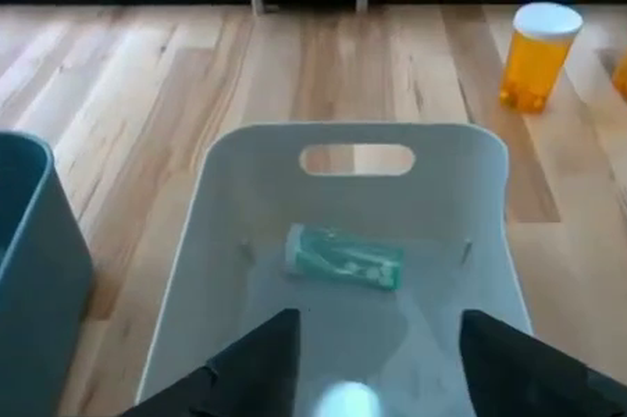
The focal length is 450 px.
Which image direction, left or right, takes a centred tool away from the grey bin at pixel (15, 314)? right
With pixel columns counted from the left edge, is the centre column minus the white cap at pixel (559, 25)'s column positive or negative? negative
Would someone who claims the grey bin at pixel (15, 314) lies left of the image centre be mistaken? no
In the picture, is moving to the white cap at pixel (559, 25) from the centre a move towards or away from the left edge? away from
